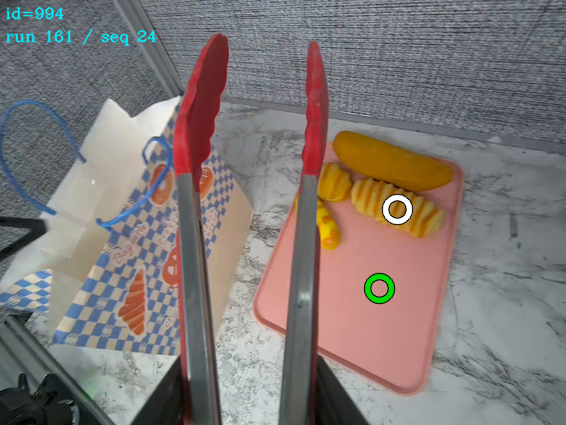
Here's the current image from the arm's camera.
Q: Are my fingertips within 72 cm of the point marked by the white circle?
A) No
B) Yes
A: B) Yes
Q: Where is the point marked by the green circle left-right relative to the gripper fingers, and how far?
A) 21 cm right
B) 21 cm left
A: A) 21 cm right
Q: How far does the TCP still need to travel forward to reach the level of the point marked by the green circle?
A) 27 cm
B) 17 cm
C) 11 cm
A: A) 27 cm
